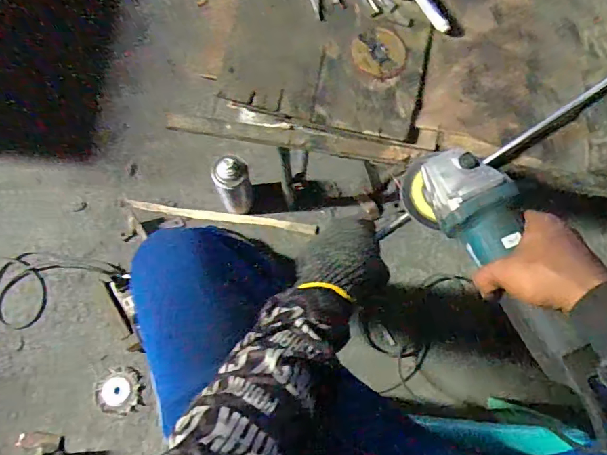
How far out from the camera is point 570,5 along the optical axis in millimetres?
610

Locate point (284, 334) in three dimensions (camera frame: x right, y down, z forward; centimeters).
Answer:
(-1.7, 9.0, 37.8)

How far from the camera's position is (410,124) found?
54.9 centimetres

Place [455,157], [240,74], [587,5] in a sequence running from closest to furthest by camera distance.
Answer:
[455,157], [240,74], [587,5]

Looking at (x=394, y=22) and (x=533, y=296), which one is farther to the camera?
(x=394, y=22)

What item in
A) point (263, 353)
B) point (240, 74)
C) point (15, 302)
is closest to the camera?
point (263, 353)

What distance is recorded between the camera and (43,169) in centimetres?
84.3

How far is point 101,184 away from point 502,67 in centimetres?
73.3

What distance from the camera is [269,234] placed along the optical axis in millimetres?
898

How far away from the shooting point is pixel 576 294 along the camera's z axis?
354 mm

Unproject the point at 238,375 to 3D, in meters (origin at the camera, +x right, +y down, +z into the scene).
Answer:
(-0.050, 0.113, 0.344)

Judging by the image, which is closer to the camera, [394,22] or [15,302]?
[394,22]

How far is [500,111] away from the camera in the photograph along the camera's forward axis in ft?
1.85

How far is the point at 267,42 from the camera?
53.2 centimetres

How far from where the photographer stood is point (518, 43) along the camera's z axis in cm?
59.0

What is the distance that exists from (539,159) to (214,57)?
0.41 metres

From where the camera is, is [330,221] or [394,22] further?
[330,221]

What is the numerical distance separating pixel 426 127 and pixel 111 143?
0.63 metres

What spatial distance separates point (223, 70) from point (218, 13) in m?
0.07

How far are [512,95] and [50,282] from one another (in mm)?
844

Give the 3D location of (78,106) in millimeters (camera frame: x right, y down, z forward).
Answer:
(-436, -234, 858)

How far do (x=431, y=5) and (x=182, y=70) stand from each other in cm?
32.2

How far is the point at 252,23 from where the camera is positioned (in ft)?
1.74
